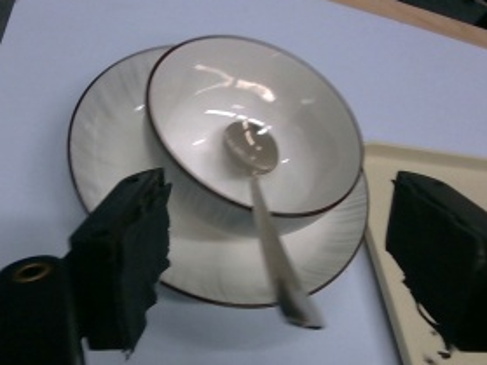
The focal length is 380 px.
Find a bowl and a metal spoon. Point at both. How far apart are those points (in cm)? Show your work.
Bowl: pixel (224, 79), depth ~ 22.0 cm
Metal spoon: pixel (248, 140), depth ~ 22.7 cm
Gap across the image ~ 3.7 cm
Depth gap = 22.7 - 22.0 = 0.7 cm
Total distance = sqrt(gap across the image**2 + depth gap**2) = sqrt(3.7**2 + 0.7**2) = 3.8 cm
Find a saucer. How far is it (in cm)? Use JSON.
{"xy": [217, 273], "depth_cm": 19.0}
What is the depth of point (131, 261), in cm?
7.7
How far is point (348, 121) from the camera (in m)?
0.21
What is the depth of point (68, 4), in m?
0.28
